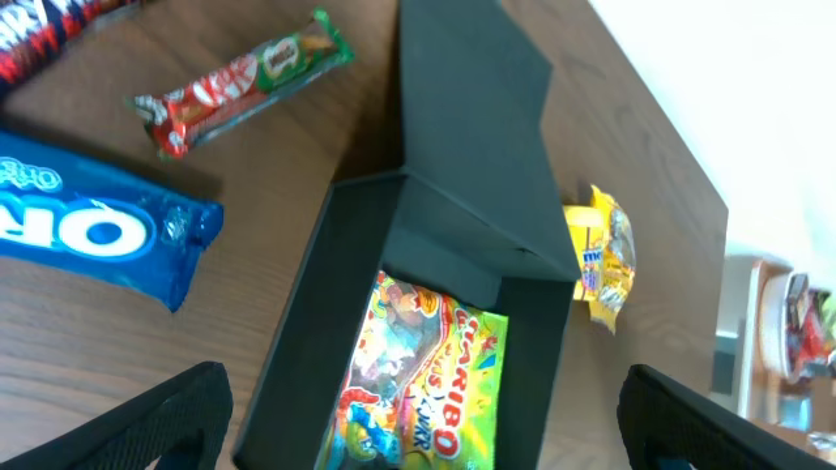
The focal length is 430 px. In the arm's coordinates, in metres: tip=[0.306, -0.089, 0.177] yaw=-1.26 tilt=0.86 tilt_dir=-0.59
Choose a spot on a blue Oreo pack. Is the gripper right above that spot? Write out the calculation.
Blue Oreo pack: pixel (94, 222)
Spot straight below the gripper: (191, 302)
Offset right in the image ≈ -0.047 m
Offset up in the image ≈ 0.039 m
Image right, in the arm's axes = (cos(yaw), sin(yaw)) = (cos(-1.26), sin(-1.26)) = (0.306, -0.952)
Image up, in the arm's axes = (-sin(yaw), cos(yaw)) = (0.952, 0.306)
Move = offset right × image right + offset up × image up = -0.047 × (0.306, -0.952) + 0.039 × (0.952, 0.306) = (0.023, 0.057) m
New position = tip + move = (0.306, -0.089) + (0.023, 0.057) = (0.329, -0.032) m
Distance to move = √(0.023² + 0.057²) = 0.061 m
Lined up (within 0.02 m)? 0.061 ≥ 0.02, so no
